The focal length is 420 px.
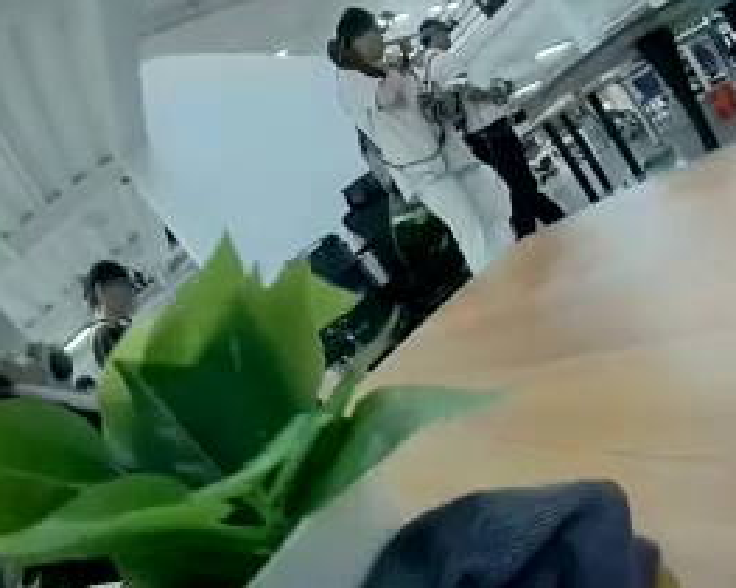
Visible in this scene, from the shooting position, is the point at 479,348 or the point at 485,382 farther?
the point at 479,348

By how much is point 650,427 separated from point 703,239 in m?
0.231

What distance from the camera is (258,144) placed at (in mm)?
3700

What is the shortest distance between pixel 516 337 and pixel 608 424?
0.224m

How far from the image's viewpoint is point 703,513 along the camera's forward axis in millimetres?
107

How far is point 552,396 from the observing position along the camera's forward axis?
263 millimetres

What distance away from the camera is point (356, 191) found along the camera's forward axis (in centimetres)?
286.7

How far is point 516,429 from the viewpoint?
0.261 meters

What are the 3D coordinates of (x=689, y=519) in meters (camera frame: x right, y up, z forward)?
(0.116, -0.081, 0.110)

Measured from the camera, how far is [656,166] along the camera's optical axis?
271.2 centimetres

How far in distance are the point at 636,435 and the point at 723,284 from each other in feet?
0.461

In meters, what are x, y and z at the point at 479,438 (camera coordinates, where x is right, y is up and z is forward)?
(0.080, -0.105, 0.289)

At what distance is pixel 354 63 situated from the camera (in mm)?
1862

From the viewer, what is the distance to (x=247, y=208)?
3464 mm

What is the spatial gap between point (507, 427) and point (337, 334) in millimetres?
1536

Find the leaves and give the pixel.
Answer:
[197,413]

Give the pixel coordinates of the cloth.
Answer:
[502, 541]
